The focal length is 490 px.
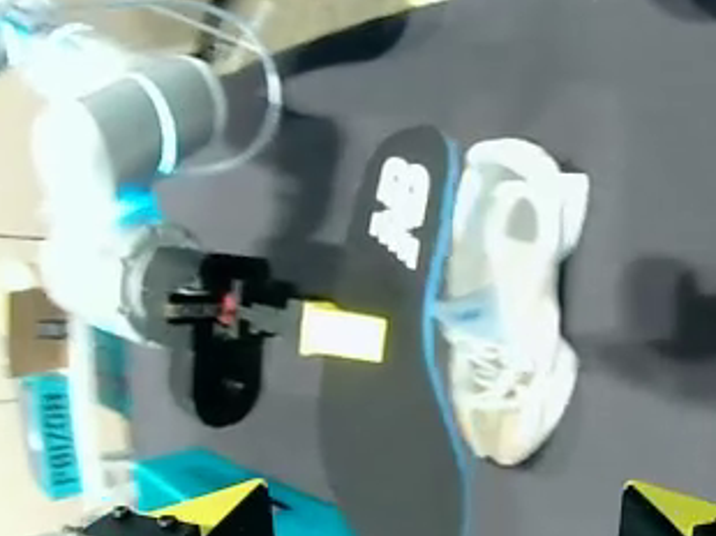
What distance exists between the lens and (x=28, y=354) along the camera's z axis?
1.259m

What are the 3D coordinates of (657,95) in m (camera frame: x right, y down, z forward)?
(0.272, -0.170, 0.376)

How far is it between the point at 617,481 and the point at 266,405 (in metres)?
0.479

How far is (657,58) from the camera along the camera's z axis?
14.79 inches

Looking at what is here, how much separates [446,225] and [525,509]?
0.352 m

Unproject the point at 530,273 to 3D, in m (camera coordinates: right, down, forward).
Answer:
(0.126, 0.003, 0.342)

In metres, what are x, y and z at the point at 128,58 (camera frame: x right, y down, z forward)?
(-0.235, -0.206, 0.415)

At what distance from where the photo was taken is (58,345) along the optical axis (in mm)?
1363

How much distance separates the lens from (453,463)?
0.715 ft

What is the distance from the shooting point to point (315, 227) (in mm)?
631

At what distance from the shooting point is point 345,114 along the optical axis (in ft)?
2.014

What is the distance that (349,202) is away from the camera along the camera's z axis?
0.596m

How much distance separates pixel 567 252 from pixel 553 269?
6.8 centimetres

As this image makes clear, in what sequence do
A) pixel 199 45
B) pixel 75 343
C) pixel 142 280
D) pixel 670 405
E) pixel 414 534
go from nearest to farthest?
1. pixel 414 534
2. pixel 142 280
3. pixel 670 405
4. pixel 75 343
5. pixel 199 45

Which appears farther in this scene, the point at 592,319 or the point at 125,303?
the point at 592,319

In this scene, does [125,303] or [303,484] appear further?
[303,484]

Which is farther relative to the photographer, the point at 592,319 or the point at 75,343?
the point at 75,343

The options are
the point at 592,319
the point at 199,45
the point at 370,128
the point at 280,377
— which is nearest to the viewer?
the point at 592,319

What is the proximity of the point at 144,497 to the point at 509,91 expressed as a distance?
30.82 inches

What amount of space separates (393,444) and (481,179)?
243 millimetres

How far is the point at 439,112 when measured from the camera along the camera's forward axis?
52.5cm

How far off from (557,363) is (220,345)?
0.913ft

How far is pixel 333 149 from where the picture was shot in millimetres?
621
